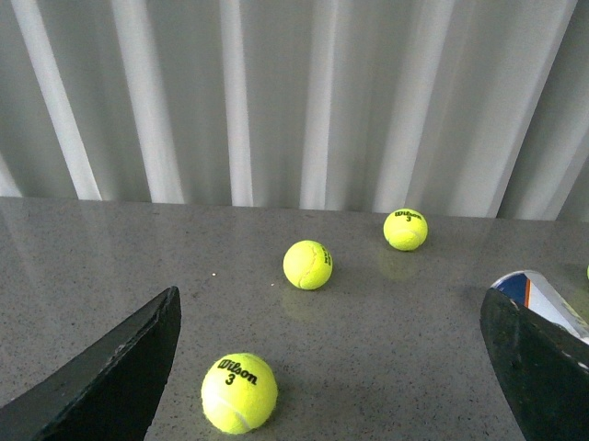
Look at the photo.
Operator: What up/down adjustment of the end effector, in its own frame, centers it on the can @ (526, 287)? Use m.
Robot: Down 0.174 metres.
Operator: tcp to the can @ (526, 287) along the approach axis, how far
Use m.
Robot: 0.217 metres.
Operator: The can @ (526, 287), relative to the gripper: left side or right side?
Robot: Right.
